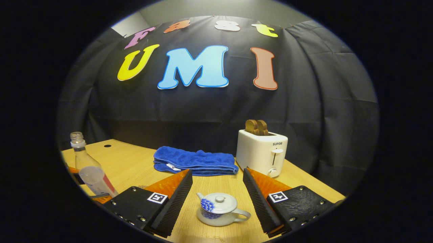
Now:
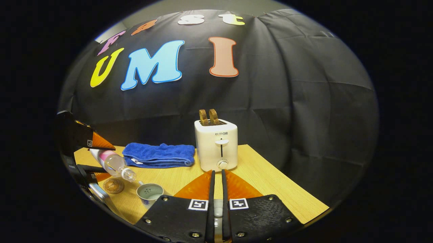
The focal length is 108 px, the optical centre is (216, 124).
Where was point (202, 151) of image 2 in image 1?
[256, 159]
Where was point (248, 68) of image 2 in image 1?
[285, 82]
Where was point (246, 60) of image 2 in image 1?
[283, 74]
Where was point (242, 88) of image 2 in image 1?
[281, 102]
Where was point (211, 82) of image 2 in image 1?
[253, 93]
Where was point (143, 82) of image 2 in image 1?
[185, 84]
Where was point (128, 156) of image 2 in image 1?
[161, 160]
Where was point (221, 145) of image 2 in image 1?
[275, 154]
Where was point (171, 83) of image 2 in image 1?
[215, 89]
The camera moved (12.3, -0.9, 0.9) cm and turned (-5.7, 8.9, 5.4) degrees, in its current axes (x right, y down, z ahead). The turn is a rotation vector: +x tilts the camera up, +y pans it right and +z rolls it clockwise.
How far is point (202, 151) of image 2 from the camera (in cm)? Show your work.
Same point in image 1: (256, 159)
Lens distortion: too large to triangulate
Depth by eye ~ 30.8 cm
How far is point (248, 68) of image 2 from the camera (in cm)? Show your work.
Same point in image 1: (285, 82)
Lens distortion: too large to triangulate
Depth by eye ~ 53.5 cm
